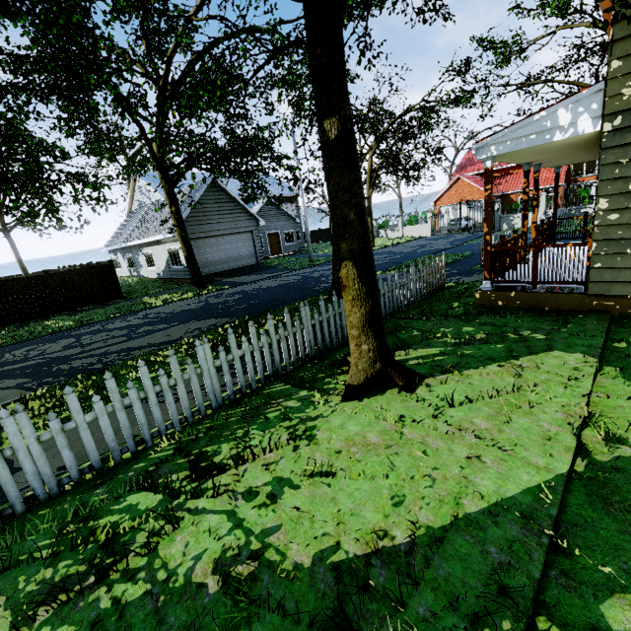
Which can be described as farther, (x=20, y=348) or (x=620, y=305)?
(x=20, y=348)

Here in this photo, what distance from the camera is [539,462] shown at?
2.79 m

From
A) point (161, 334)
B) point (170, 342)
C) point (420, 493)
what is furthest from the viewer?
point (161, 334)

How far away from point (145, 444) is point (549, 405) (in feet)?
15.9

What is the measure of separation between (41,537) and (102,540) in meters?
0.68

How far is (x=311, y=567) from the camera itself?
87.4 inches

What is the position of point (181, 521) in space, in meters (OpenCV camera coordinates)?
(-1.18, 1.81, 2.78)

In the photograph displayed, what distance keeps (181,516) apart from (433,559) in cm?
212

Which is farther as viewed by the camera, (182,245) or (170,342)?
(182,245)

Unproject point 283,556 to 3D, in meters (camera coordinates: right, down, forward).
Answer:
(-0.24, 1.78, 2.33)

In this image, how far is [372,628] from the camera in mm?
1834

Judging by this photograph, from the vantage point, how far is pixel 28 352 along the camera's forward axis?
395 inches

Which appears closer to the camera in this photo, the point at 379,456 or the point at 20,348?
the point at 379,456

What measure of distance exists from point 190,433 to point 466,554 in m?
3.32

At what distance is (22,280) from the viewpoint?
14.9 meters

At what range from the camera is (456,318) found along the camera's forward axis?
678cm

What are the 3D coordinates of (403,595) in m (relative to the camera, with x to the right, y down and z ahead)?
(0.55, 1.75, 1.97)

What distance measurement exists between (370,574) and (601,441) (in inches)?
100

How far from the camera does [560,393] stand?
12.1 feet

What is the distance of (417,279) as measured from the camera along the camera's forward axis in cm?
864

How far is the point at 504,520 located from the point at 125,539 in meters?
3.06

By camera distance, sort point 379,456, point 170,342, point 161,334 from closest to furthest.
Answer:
point 379,456, point 170,342, point 161,334

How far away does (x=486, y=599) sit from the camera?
1882 mm
